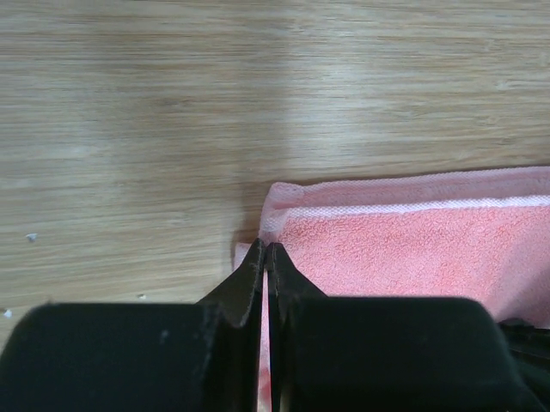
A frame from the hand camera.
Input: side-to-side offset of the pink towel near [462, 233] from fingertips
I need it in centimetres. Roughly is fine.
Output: right 11 centimetres
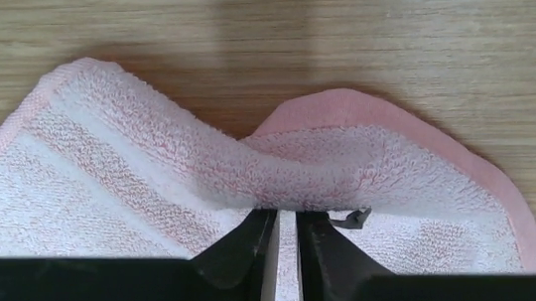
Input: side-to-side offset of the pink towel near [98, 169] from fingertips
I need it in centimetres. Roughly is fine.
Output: left 8 centimetres
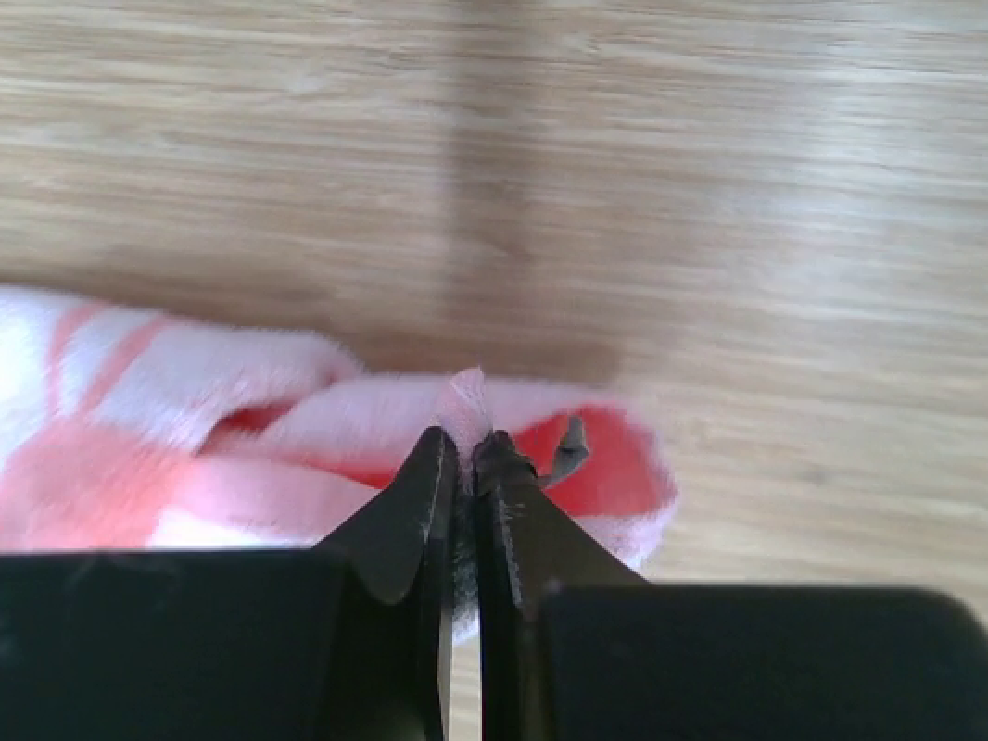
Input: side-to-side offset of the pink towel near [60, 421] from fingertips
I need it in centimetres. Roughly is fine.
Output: left 11 centimetres
